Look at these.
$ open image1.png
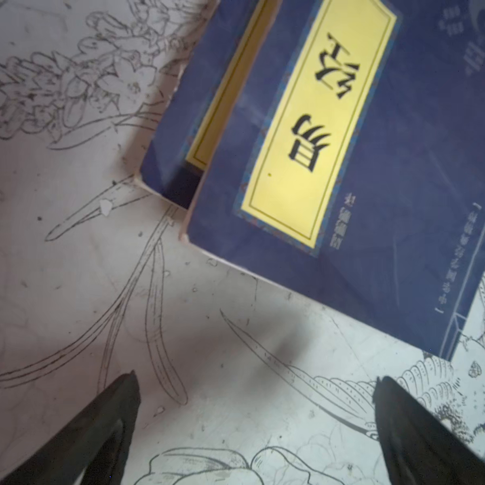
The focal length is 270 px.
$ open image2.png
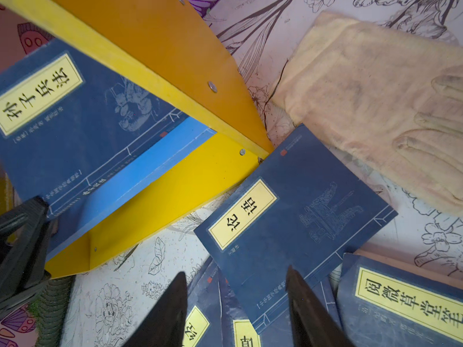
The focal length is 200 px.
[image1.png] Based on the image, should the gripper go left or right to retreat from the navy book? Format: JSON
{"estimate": "left"}

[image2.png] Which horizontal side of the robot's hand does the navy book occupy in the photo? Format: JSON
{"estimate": "right"}

